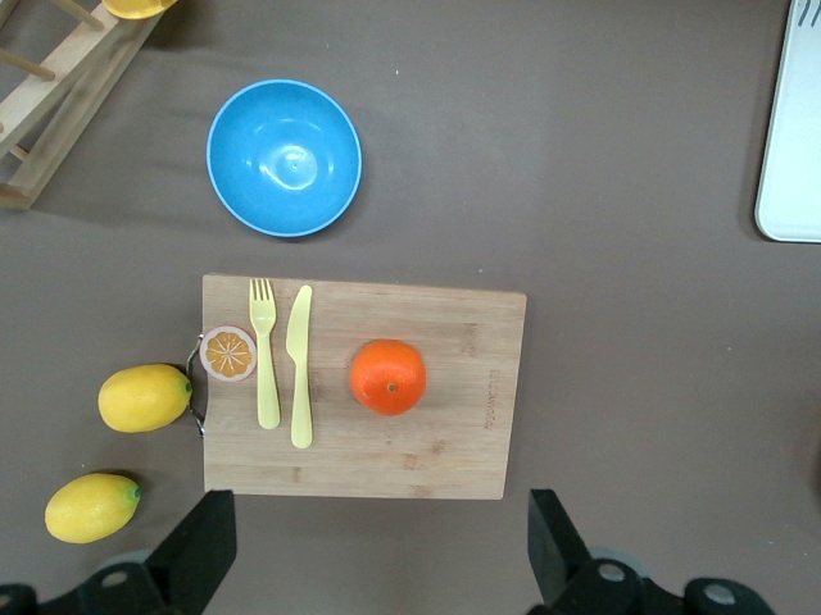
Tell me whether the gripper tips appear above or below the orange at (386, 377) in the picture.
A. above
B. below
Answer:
B
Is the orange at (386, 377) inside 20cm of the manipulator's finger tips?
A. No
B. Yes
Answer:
A
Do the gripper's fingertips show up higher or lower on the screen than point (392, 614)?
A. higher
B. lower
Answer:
A
